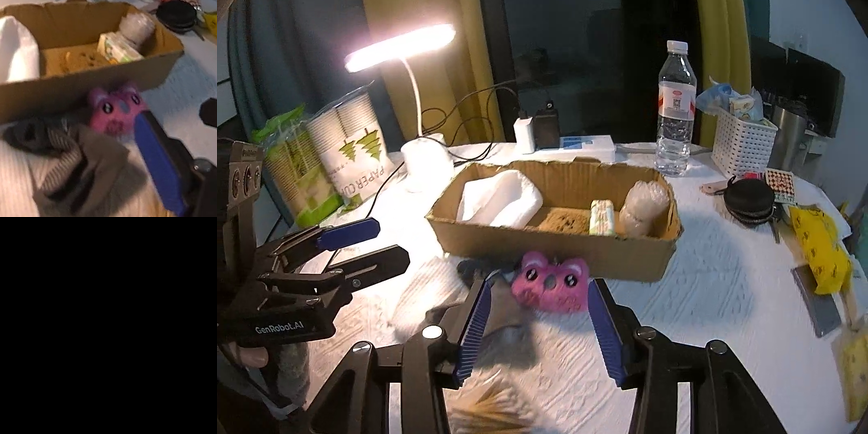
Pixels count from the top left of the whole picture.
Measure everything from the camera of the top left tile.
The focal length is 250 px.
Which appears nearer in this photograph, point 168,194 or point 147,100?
point 168,194

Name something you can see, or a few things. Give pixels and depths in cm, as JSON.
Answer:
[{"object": "pink plush toy", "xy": [115, 110], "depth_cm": 25.4}, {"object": "cardboard box", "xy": [72, 87], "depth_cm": 23.1}, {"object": "white cloth", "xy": [1, 51], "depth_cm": 24.9}]

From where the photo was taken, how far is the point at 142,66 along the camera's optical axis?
270 mm

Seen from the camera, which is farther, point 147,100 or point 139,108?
point 147,100

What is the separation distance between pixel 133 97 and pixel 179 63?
17.9cm

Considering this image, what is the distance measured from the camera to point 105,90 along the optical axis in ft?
0.88

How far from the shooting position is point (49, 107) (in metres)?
0.24

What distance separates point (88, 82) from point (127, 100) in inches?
2.02

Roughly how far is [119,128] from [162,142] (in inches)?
6.18

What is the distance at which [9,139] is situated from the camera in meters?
0.22

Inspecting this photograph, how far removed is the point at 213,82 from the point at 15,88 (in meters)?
0.33

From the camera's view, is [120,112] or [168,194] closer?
[168,194]

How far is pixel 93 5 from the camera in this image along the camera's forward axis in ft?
1.07

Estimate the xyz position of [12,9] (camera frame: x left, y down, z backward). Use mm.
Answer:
(114, -117, -266)

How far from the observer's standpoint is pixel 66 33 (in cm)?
33.3

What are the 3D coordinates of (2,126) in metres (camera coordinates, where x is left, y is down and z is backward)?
(0.104, 0.021, -0.233)

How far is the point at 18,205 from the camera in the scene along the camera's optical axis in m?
0.18

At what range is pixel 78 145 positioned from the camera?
0.735ft
